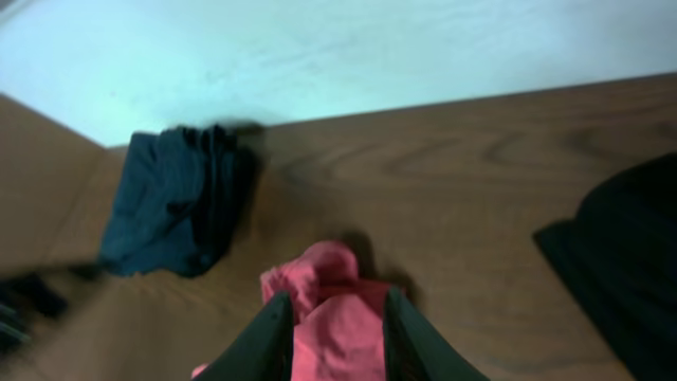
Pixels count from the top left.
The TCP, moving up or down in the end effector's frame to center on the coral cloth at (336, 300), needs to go 20cm down.
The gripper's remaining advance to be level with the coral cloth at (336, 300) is 22cm.
